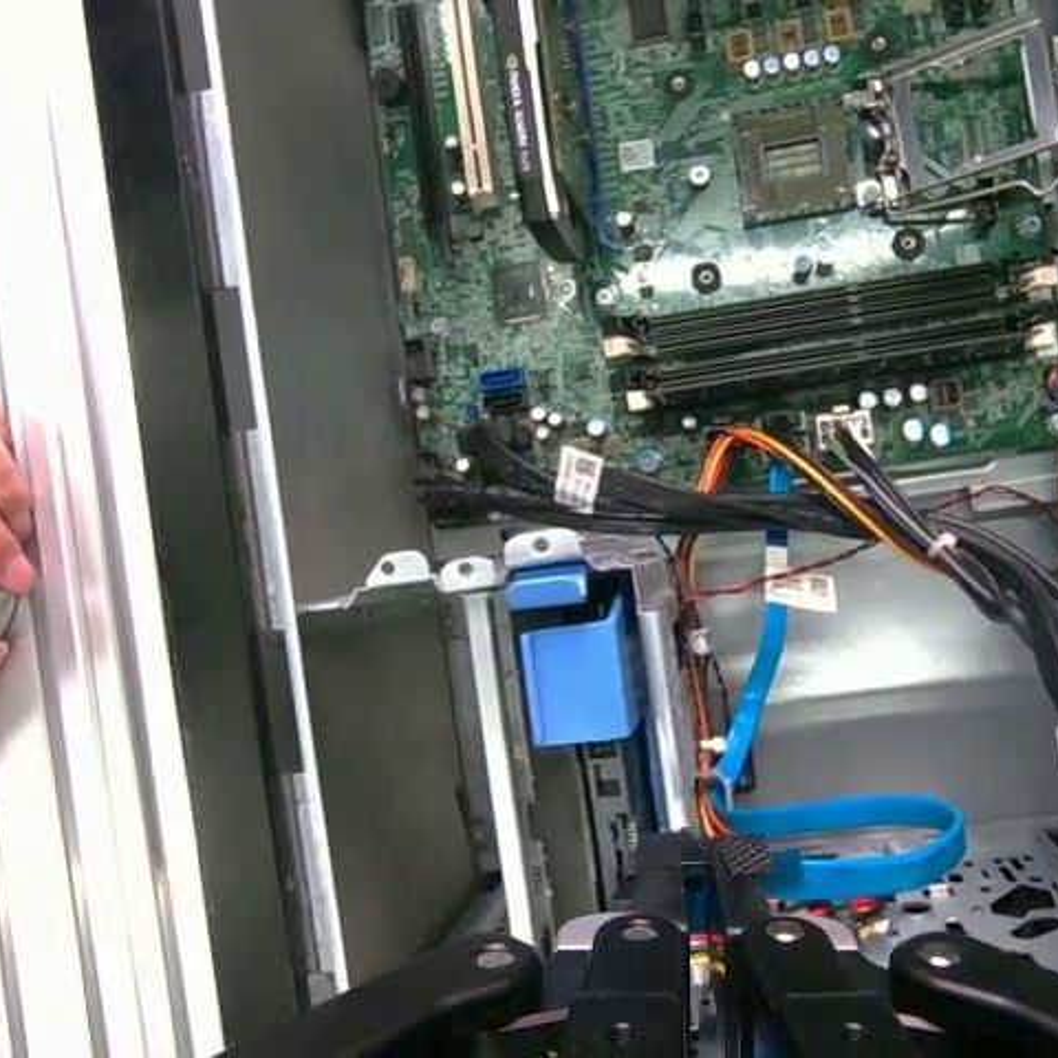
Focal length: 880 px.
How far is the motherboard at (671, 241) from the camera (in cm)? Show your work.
Physical size ≈ 25.2 cm
Opposite edges: (393, 241), (1056, 241)
Size in the image = 1056 − 393 = 663 px
Depth = focal length × physical size ÷ size in the image = 880 × 25.2 ÷ 663 = 33.4 cm
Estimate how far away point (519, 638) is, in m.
0.198
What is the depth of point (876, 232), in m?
0.324
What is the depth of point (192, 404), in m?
0.188
